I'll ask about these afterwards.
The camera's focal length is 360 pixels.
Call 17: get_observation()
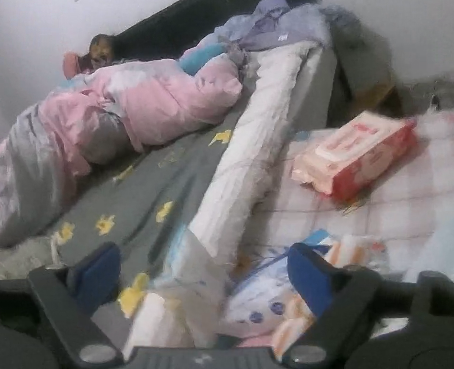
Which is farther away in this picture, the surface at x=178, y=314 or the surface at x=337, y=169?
the surface at x=337, y=169

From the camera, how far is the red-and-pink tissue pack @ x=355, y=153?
51.5 centimetres

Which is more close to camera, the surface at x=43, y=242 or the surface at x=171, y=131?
the surface at x=43, y=242

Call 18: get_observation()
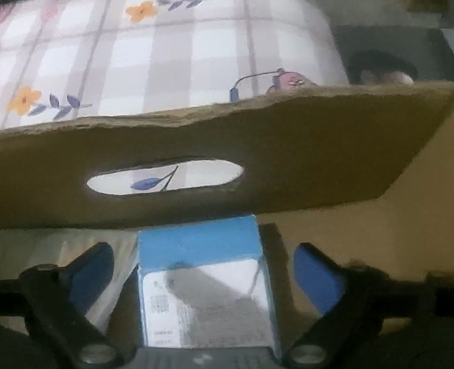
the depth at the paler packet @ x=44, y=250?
19.8 centimetres

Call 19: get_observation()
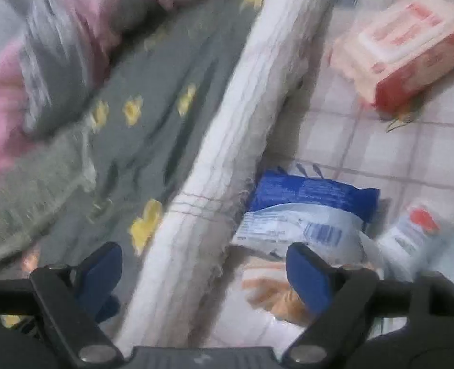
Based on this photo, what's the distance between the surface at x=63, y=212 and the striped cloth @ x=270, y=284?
44.5 centimetres

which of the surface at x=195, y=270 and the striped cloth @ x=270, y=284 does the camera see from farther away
the surface at x=195, y=270

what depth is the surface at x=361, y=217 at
32.0 centimetres

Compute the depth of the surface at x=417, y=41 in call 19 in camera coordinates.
34.3 centimetres

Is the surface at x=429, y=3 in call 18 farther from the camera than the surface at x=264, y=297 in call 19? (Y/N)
Y

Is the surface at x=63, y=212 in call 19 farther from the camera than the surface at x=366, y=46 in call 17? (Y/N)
N

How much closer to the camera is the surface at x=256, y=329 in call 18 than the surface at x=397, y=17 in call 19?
20.3 centimetres

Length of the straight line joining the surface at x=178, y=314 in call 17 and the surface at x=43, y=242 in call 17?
53.5 centimetres

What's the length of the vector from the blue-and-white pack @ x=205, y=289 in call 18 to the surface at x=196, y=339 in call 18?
2.8 centimetres

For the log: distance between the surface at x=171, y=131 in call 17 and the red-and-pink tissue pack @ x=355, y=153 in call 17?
59.0 centimetres

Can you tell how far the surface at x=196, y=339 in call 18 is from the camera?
17.3 centimetres

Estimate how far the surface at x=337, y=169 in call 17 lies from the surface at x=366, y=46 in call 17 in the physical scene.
156.9 centimetres

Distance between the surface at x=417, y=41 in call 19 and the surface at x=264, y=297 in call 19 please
32.2 centimetres

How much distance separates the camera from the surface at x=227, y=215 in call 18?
21.4 centimetres

